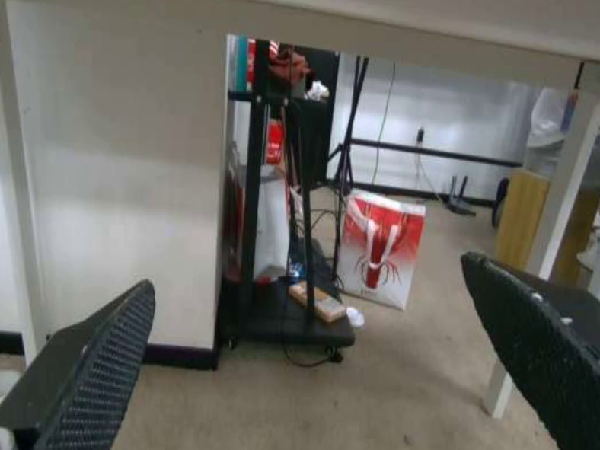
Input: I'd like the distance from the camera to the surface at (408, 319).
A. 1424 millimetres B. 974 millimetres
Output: A
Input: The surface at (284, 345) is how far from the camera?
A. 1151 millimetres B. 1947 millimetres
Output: A
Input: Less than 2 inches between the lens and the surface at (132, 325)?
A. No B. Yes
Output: A
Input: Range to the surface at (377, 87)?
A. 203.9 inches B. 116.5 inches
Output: B
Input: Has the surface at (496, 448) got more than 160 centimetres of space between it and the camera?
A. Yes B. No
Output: B
